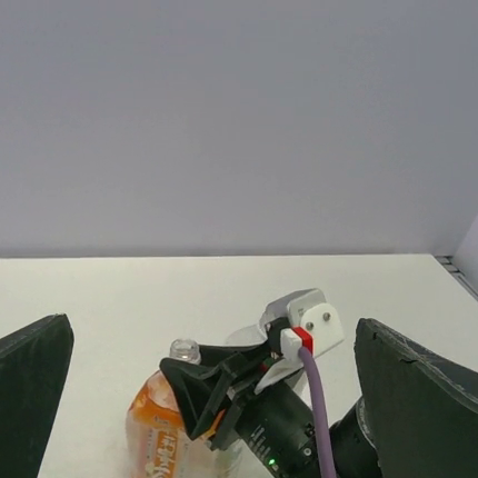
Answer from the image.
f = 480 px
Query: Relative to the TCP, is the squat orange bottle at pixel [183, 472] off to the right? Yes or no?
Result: No
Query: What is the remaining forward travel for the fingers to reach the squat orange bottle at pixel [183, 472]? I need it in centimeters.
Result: 6.0 cm
